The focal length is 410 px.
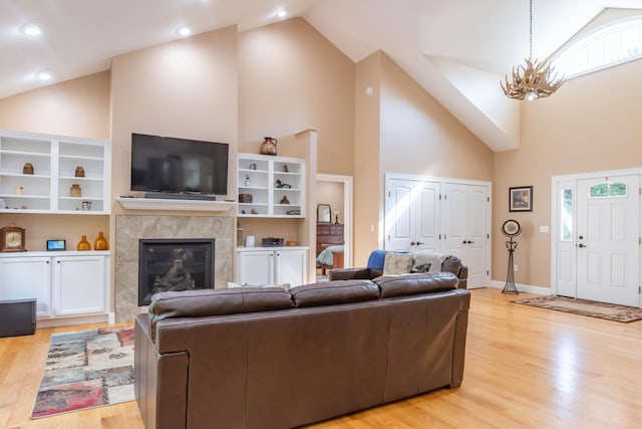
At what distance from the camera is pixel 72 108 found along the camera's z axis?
5535mm

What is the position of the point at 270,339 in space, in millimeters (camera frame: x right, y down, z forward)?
(-276, 679, 2246)

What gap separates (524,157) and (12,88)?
321 inches

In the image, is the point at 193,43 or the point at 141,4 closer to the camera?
the point at 141,4

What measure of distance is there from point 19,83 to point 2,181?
1196mm

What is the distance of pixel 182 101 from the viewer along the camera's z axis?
561cm

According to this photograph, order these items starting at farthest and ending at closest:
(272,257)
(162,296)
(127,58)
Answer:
(272,257)
(127,58)
(162,296)

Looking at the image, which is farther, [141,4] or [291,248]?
[291,248]

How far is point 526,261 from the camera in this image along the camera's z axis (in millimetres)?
7785

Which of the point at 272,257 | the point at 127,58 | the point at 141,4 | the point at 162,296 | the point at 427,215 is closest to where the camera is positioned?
the point at 162,296

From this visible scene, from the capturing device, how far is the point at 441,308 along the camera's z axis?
2934 mm

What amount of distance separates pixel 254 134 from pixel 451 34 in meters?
3.51

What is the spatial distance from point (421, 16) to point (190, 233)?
4675 millimetres

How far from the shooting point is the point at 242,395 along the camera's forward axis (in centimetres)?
220

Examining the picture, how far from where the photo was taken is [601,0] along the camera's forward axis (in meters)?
6.39

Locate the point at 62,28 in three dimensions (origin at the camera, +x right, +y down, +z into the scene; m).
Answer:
(-2.55, -1.83, 4.06)

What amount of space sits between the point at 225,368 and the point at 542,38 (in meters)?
7.35

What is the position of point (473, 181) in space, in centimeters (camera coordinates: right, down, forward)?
(304, -66, 817)

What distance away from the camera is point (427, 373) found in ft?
9.57

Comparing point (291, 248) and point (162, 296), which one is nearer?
point (162, 296)

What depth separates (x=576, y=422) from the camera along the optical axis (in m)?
2.62

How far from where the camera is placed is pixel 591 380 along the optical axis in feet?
11.0

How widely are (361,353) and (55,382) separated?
2.45 metres
